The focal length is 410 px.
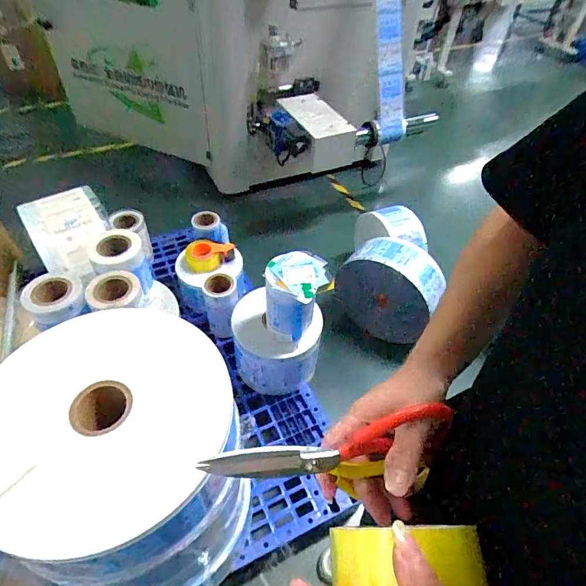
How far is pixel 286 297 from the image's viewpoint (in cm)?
101.4

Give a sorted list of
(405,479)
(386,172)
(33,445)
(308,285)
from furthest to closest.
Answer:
(386,172) → (308,285) → (33,445) → (405,479)

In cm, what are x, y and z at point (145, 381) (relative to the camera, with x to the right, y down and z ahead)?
(-25.7, 15.5, 71.1)

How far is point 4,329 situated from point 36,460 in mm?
790

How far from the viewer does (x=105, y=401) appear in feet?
2.073

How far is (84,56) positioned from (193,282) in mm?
1046

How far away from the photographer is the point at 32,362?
0.651 metres

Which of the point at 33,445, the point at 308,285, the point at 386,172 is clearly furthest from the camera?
the point at 386,172

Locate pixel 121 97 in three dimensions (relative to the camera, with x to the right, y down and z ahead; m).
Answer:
(-0.772, -0.877, 1.831)

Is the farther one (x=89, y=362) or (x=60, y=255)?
(x=60, y=255)

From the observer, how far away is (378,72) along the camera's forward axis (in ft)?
5.320

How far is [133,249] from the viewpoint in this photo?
3.687ft

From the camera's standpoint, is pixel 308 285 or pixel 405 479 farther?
pixel 308 285

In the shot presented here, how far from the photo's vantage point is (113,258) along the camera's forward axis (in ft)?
3.604

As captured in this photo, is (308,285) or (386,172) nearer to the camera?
(308,285)

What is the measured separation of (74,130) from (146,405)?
1.682 meters

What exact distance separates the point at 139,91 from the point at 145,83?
0.118m

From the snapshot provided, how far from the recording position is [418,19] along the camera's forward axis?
88.86 inches

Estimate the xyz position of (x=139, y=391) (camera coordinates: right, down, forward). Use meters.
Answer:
(-0.266, 0.170, 0.706)

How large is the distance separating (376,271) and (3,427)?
1.046 m

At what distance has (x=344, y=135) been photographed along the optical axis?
5.732 ft

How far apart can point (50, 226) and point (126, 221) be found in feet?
1.176

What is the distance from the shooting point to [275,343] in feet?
4.133
